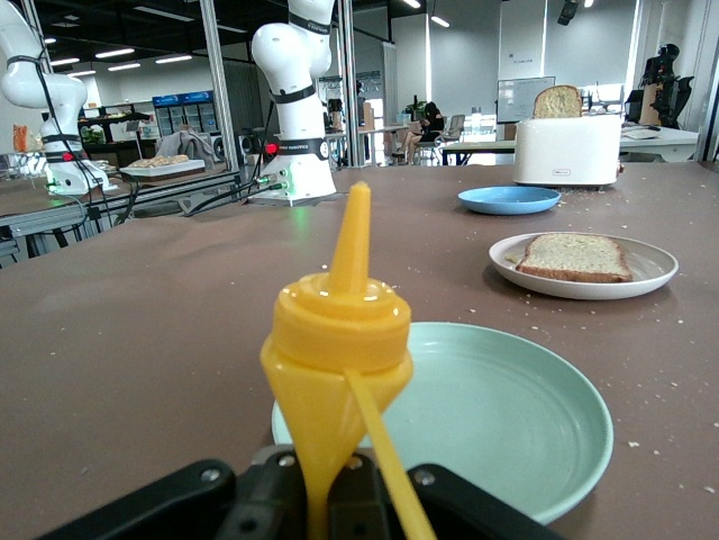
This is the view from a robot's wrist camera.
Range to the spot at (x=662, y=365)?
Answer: 0.332 m.
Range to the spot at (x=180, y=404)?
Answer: 0.323 m.
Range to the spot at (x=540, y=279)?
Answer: 0.444 m.
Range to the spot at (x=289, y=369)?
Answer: 0.103 m.
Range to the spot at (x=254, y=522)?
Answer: 0.087 m.
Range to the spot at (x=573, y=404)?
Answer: 0.266 m.
